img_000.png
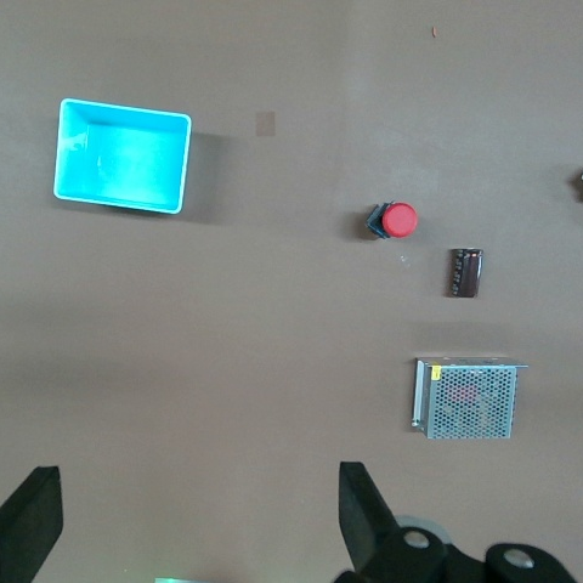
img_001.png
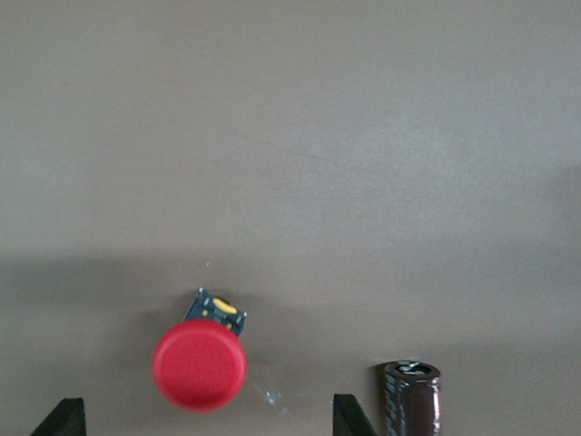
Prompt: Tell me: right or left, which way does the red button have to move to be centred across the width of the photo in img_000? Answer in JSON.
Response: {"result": "left"}

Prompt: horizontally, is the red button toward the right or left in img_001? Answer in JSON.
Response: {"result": "left"}

